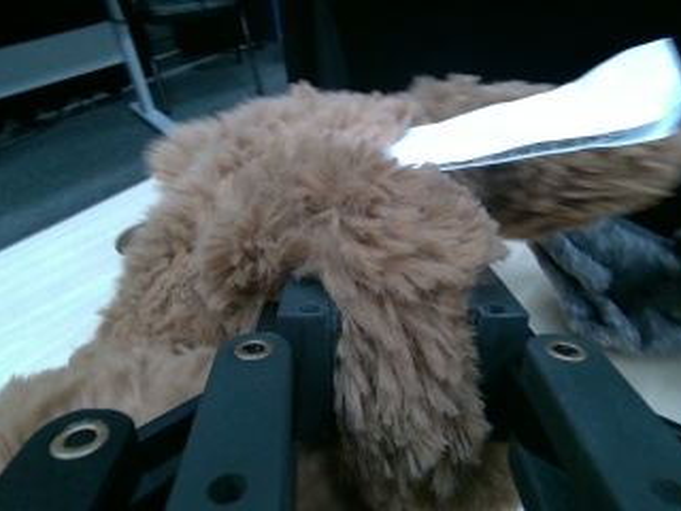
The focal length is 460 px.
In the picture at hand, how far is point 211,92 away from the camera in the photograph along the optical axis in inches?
86.43

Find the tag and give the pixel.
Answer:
(556, 111)

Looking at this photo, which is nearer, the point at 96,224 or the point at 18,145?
the point at 96,224

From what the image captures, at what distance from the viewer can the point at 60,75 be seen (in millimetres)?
1700

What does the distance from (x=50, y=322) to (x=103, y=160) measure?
162.5 centimetres

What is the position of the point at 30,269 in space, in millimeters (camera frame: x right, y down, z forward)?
(-262, 12, 391)

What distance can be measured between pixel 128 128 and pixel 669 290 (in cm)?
209.0

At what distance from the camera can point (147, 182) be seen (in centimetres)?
48.2

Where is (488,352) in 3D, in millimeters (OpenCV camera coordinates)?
(26, 17, 81)

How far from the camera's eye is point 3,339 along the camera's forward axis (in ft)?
1.107

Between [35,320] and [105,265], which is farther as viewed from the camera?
[105,265]

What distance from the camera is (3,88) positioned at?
1618 millimetres

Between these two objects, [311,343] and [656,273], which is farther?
[656,273]

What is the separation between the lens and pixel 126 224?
0.431 metres

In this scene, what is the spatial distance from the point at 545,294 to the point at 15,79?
1936mm

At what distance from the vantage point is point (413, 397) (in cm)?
7.8

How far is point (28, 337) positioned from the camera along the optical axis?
0.338 meters

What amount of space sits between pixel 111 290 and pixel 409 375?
1.146 feet
